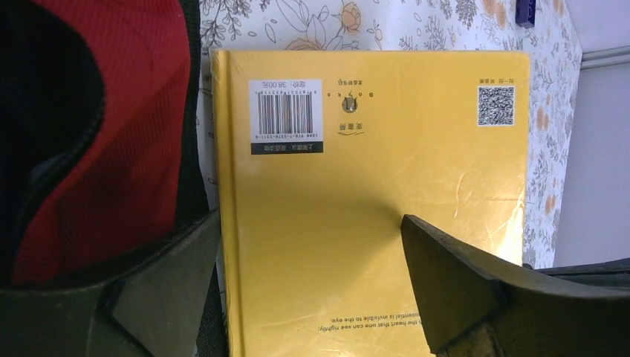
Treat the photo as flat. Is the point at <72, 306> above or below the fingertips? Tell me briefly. The point at <72, 306> appears below the fingertips in the photo.
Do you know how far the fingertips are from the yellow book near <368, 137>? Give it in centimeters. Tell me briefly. About 5 centimetres.
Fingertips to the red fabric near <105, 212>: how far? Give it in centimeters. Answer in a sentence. Distance is 8 centimetres.
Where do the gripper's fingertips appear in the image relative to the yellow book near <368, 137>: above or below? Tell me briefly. The gripper's fingertips appear below the yellow book near <368, 137> in the image.
